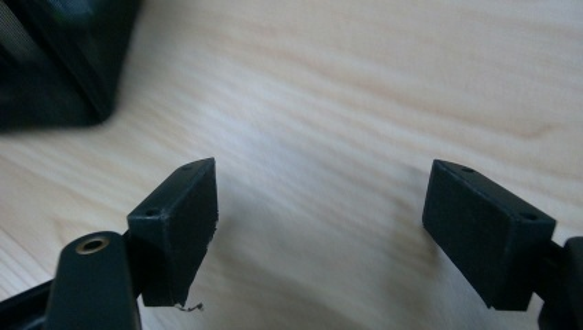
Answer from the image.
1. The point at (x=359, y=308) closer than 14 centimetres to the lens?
yes
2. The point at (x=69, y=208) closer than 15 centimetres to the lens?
yes
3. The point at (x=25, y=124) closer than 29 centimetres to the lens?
yes
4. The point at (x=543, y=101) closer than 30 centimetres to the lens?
yes
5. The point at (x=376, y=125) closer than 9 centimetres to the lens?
no
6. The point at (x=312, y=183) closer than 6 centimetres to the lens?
no
